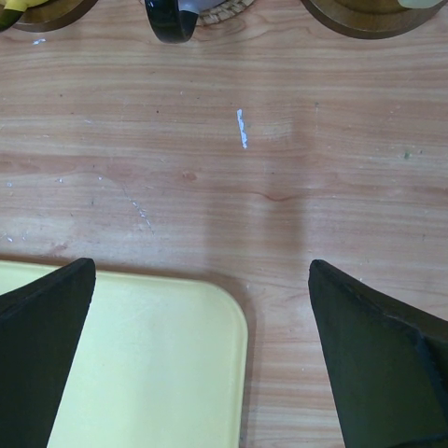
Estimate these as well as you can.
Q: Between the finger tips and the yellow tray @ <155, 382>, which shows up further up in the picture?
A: the finger tips
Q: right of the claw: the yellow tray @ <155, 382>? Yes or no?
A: no
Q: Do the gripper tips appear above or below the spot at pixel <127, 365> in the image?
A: above
